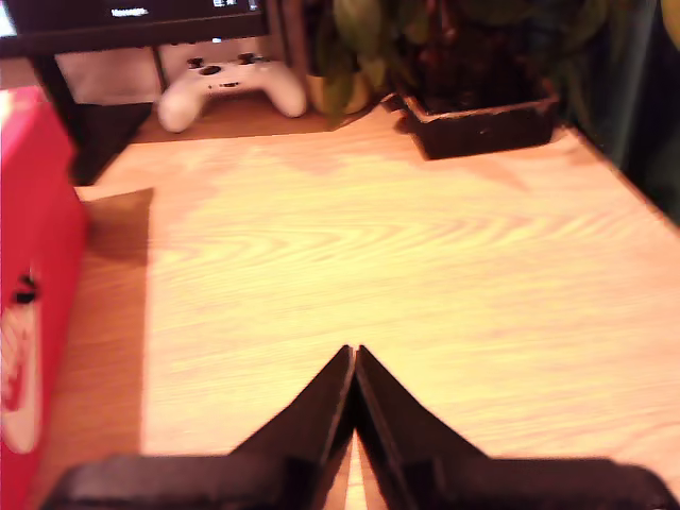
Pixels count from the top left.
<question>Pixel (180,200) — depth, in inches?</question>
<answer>16.6 inches.</answer>
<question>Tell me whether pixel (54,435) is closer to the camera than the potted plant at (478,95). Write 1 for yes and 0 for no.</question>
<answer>1</answer>
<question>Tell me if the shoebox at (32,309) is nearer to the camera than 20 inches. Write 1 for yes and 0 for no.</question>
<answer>1</answer>
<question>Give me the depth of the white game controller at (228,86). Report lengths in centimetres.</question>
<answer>52.9 centimetres.</answer>
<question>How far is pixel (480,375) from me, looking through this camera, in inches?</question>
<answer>10.0 inches.</answer>
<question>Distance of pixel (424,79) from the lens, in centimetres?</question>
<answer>45.9 centimetres.</answer>
